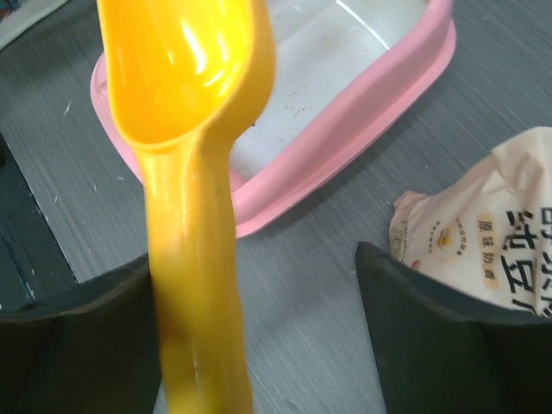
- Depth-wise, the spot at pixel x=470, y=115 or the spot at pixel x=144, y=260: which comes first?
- The spot at pixel x=144, y=260
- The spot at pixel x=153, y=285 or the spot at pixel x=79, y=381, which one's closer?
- The spot at pixel x=79, y=381
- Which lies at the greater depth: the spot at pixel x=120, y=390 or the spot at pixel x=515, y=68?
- The spot at pixel x=515, y=68
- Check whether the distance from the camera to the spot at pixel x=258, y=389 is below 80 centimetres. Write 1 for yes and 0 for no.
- 1
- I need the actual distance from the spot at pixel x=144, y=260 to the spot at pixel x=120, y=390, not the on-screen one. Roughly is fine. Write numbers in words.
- Four centimetres
